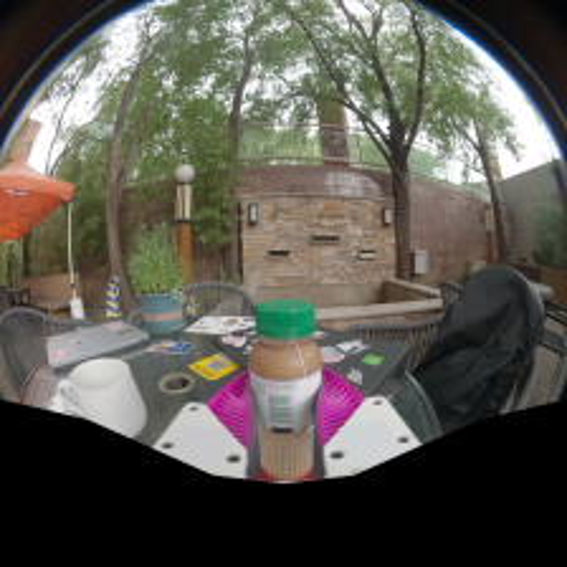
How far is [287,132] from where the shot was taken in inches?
119.25

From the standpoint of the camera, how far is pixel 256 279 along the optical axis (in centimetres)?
333.5

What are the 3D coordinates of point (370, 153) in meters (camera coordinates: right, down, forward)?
(1.522, -2.260, 3.172)

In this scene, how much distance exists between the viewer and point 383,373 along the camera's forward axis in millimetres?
297

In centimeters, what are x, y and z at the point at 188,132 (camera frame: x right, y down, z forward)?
(-142.3, -223.7, 251.1)

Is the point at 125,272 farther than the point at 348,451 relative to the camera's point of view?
Yes

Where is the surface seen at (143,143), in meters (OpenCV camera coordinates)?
(-2.325, -2.304, 2.509)

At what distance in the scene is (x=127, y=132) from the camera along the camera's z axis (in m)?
2.311

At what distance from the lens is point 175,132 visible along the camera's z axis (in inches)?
99.09

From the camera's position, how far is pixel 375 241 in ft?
11.006

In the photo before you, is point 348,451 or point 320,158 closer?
point 348,451

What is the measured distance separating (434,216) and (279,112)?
3.391 metres

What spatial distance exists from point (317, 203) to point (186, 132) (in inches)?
92.84

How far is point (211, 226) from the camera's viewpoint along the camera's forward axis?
9.030ft

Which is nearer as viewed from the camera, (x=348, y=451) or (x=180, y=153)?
(x=348, y=451)

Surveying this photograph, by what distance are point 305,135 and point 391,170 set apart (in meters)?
1.595

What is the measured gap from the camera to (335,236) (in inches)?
130.14

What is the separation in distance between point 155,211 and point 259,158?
5.960 feet

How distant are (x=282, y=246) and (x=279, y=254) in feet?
0.393

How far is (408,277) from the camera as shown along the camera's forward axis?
340.5cm

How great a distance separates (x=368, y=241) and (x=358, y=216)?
0.437 meters
